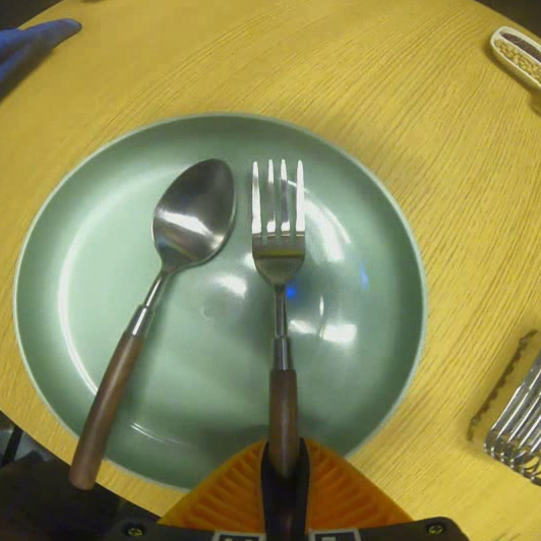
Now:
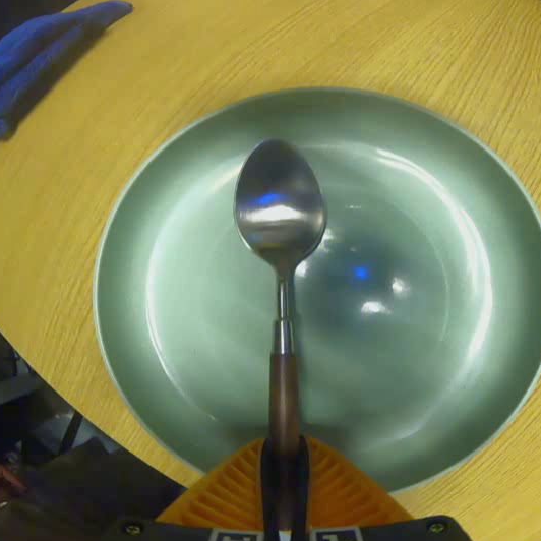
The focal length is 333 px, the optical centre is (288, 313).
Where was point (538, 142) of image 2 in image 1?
[431, 158]
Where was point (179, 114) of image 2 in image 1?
[98, 138]
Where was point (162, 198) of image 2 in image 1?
[72, 218]
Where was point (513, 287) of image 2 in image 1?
[386, 294]
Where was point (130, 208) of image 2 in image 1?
[45, 227]
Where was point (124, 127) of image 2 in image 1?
[51, 148]
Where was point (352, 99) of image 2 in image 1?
[240, 126]
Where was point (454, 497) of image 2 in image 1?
hidden
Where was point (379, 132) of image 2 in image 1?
[264, 156]
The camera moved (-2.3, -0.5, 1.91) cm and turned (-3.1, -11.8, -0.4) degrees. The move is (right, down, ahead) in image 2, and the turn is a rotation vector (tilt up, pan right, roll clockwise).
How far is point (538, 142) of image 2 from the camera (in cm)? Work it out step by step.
Match in image 1: (431, 158)
Lens distortion: too large to triangulate
Depth by eye ≈ 12.8 cm
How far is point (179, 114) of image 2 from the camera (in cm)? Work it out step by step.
Match in image 1: (98, 138)
Lens distortion: too large to triangulate
Depth by eye ≈ 15.6 cm
